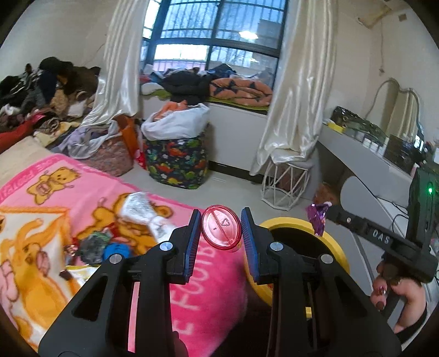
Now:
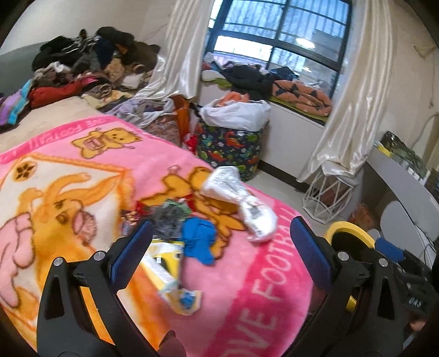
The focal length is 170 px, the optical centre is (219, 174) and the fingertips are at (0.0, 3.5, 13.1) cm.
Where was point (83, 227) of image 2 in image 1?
[42, 264]
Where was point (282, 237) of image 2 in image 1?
[201, 247]
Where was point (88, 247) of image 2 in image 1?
[47, 278]
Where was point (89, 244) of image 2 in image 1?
[47, 275]
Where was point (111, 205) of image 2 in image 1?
[57, 243]
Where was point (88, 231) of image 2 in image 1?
[45, 266]
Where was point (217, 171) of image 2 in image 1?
[128, 199]
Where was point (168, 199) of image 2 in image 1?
[95, 231]
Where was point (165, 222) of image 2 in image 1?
[90, 251]
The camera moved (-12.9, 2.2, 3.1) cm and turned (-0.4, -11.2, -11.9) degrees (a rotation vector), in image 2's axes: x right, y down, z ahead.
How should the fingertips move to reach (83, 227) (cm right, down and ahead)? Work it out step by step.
In image 1: (42, 264)
Lens distortion: too large to triangulate
Depth by eye ≈ 17.7 cm
Right of the camera ≈ -19.6 cm
Down from the camera ≈ 7.6 cm
From the fingertips = (right, down, depth) − fingertips = (-19.6, 7.6, 17.7) − (0.0, 3.5, 13.1) = (-19.6, 4.1, 4.6) cm
Is that point where the fingertips would close? no
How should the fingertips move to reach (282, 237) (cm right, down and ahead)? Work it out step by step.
In image 1: (201, 247)
Lens distortion: too large to triangulate
Depth by eye ≈ 30.0 cm
Right of the camera ≈ 12.4 cm
Down from the camera ≈ 12.3 cm
From the fingertips = (right, down, depth) − fingertips = (12.4, 12.3, 30.0) − (0.0, 3.5, 13.1) = (12.4, 8.8, 16.9) cm
Is that point where the fingertips would close? no
